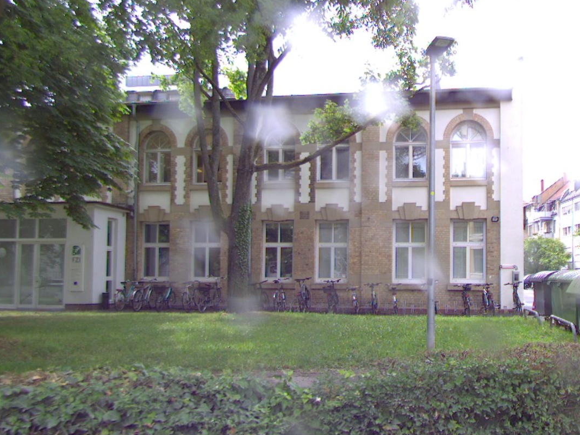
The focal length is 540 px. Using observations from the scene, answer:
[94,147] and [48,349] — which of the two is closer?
[48,349]

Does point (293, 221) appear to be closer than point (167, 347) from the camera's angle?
No

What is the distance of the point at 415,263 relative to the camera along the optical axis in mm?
19686

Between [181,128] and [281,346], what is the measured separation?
49.2 ft

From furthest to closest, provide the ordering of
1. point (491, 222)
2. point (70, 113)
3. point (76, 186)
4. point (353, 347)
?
1. point (491, 222)
2. point (70, 113)
3. point (76, 186)
4. point (353, 347)

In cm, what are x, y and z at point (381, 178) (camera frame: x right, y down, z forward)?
(341, -139, 1962)

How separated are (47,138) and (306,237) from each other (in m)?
9.23

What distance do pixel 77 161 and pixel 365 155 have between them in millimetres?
9872

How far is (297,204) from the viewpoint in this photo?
20.4m

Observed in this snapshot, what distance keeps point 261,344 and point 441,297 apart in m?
11.8

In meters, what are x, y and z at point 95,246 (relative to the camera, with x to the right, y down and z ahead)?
(-6.93, 1.05, 20.42)

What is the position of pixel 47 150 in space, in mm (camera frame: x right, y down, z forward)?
(-5907, -1551, 14232)

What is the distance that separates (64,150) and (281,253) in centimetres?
1124

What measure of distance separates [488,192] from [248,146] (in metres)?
9.04

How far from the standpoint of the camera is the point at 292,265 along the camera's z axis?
66.4ft

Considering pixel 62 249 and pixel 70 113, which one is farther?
pixel 62 249

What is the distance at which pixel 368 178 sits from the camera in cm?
1965

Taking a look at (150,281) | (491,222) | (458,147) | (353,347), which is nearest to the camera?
(353,347)

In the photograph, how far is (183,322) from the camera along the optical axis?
469 inches

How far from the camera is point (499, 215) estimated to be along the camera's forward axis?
18263mm

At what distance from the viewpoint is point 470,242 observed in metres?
19.2

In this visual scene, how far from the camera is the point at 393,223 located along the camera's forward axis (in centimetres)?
1967

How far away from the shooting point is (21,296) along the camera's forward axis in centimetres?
2289
